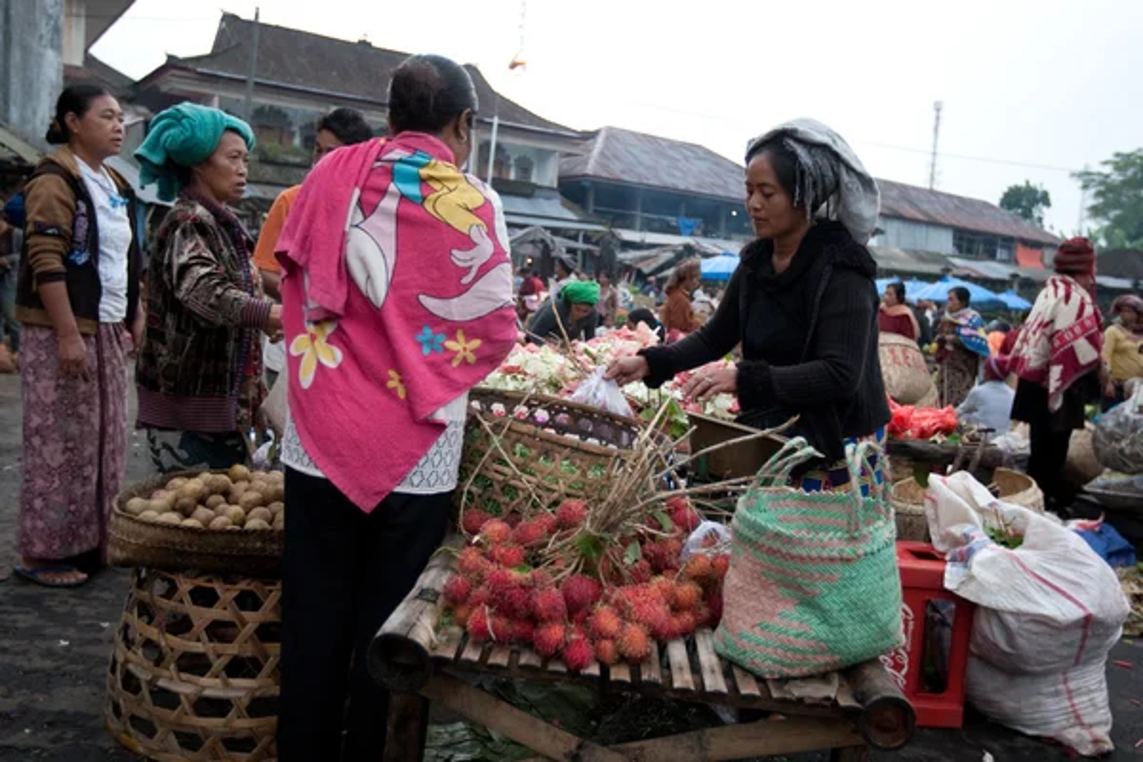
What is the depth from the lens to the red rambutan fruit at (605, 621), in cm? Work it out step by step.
Edge pixels: (605, 604), (605, 638)
Actual size across the view: about 7.1 cm
Size in the image = 638 - 604 = 34 px
Focal length: about 960 px
Distance = focal length * actual size / size in the image = 960 * 7.1 / 34 = 200.5 cm
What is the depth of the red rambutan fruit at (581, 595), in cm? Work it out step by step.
Edge pixels: (577, 573), (577, 616)
Actual size across the view: about 9.0 cm
Size in the image = 616 - 573 = 43 px
Distance = focal length * actual size / size in the image = 960 * 9.0 / 43 = 200.9 cm
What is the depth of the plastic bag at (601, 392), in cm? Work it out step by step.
Edge pixels: (592, 372), (631, 417)
Actual size across the view: about 17.2 cm
Size in the image = sqrt((631 - 592)^2 + (417 - 372)^2) = 60 px
Distance = focal length * actual size / size in the image = 960 * 17.2 / 60 = 275.2 cm
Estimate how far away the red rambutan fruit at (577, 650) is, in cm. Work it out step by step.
Edge pixels: (577, 632), (577, 673)
Actual size across the view: about 8.2 cm
Size in the image = 673 - 632 = 41 px
Distance = focal length * actual size / size in the image = 960 * 8.2 / 41 = 192.0 cm
